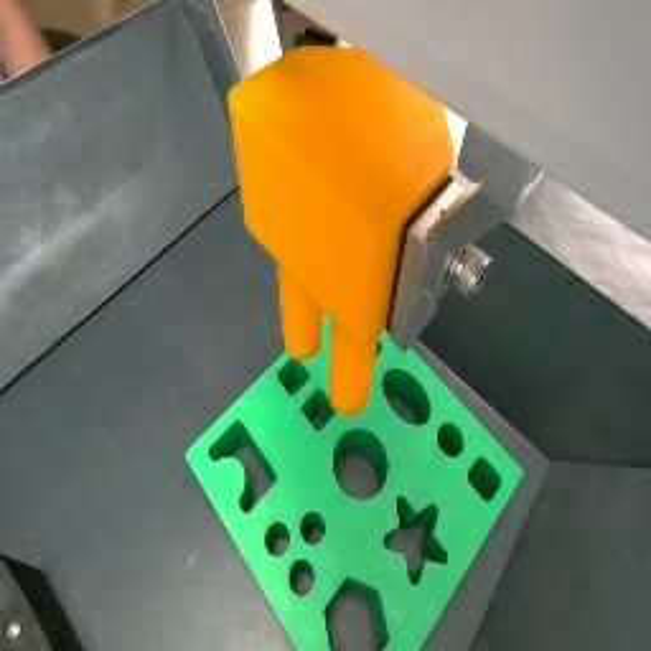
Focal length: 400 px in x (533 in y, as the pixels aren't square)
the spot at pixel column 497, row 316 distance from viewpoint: 15.6 inches.
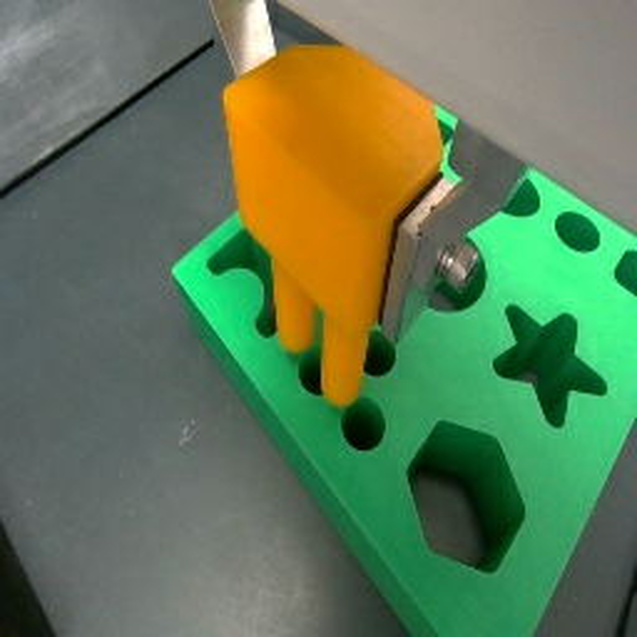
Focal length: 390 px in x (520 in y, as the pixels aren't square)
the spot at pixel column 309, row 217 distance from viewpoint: 5.1 inches.
